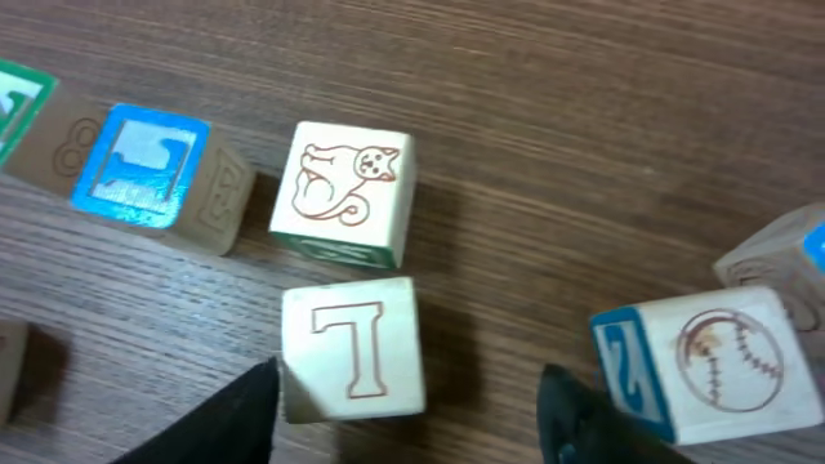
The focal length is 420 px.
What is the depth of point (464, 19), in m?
0.15
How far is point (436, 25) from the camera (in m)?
0.15
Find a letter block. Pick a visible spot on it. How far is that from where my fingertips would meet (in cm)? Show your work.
Where the fingertips would meet: at (407, 384), depth ≈ 9.5 cm
Letter block: at (353, 375), depth ≈ 8.9 cm
Ahead = object depth - fingertip depth = 8.9 - 9.5 = -0.6 cm
Right of the fingertips ≈ -1.1 cm
Down from the fingertips ≈ -0.4 cm
Total distance = √(ahead² + right² + down²) = √((-0.6)² + (-1.1)² + (-0.4)²) = 1.3 cm
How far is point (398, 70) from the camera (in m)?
0.14
